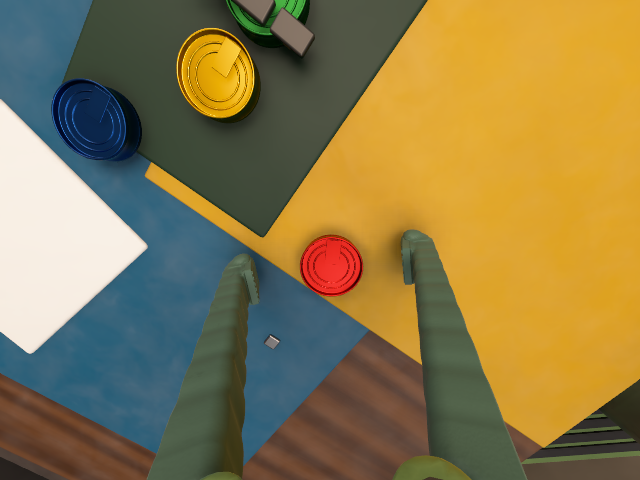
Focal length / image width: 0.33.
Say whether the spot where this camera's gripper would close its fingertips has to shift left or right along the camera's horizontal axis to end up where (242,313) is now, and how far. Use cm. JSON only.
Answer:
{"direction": "left", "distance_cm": 5.7}

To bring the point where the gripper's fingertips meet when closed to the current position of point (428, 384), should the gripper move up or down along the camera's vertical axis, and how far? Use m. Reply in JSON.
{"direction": "down", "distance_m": 0.024}

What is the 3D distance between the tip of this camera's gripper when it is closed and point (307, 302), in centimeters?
5.6

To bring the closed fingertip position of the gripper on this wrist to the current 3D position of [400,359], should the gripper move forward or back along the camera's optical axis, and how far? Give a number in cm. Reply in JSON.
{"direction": "forward", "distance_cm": 4.3}

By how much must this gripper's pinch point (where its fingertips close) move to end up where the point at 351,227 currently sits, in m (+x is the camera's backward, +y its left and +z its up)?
(0.004, -0.023, 0.033)

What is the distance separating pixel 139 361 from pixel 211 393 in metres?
0.285

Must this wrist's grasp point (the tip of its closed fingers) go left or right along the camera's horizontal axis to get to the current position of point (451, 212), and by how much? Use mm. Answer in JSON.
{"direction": "right", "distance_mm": 118}

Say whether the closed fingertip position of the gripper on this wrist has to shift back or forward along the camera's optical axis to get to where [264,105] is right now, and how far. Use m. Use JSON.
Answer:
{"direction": "back", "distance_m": 0.031}

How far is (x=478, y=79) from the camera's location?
0.636 feet

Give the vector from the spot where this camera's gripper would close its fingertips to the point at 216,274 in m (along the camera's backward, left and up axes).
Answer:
(-0.016, 0.118, -0.016)

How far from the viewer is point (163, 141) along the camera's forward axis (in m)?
0.211

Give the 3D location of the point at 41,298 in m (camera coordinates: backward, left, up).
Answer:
(-0.259, 0.309, -0.065)

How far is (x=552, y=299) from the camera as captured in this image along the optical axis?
24.2 cm

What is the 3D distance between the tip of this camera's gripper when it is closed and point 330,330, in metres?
0.086

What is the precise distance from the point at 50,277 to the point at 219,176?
224mm

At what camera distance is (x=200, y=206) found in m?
0.228

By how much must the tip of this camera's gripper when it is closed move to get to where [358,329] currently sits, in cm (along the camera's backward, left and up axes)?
(-2.8, -3.5, -7.9)

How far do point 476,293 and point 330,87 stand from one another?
9.62 inches

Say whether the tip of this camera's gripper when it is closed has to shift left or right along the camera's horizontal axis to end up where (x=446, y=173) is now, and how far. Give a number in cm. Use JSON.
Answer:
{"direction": "right", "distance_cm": 10.8}

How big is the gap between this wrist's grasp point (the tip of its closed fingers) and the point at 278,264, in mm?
51
